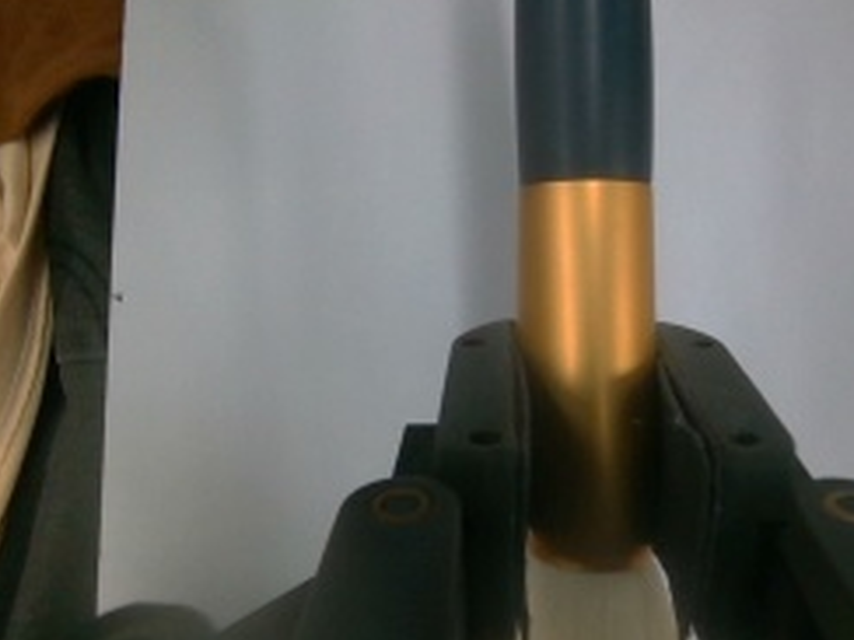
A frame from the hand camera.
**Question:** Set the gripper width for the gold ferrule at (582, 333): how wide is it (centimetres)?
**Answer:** approximately 1.3 centimetres

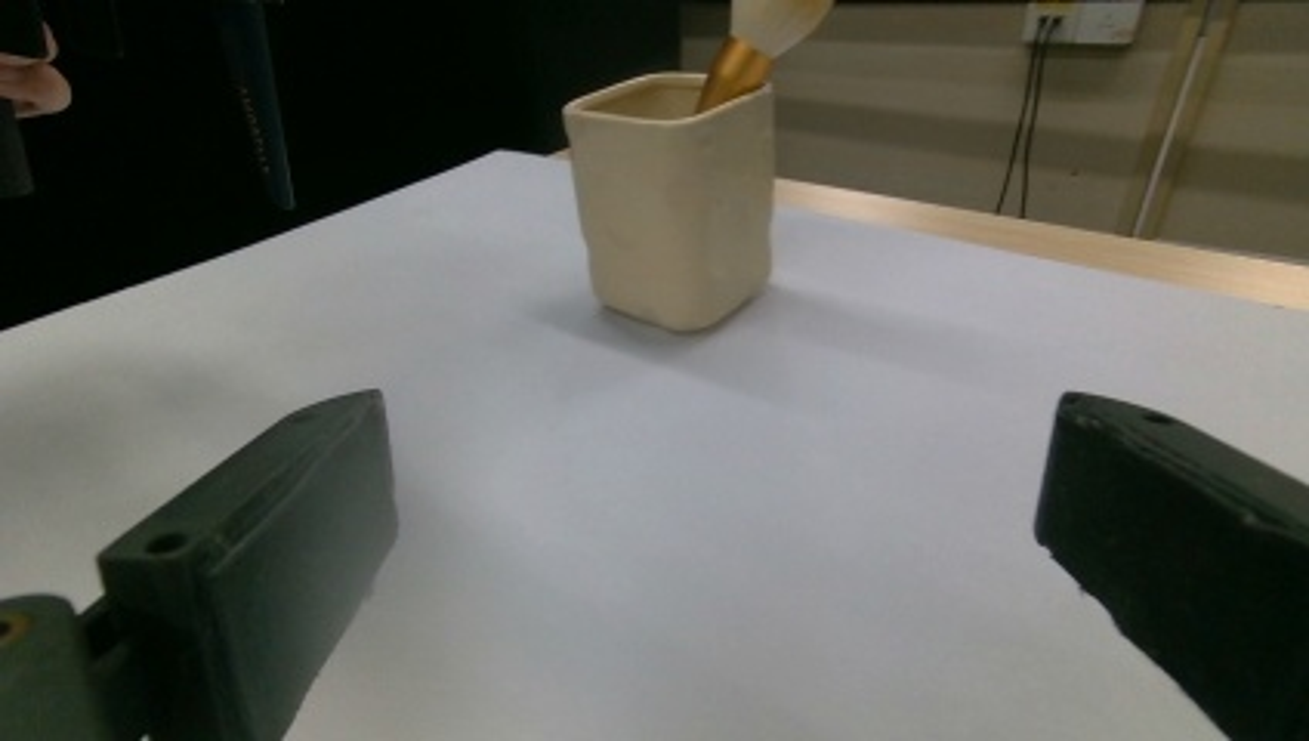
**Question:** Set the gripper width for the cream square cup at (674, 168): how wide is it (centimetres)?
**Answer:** approximately 9.5 centimetres

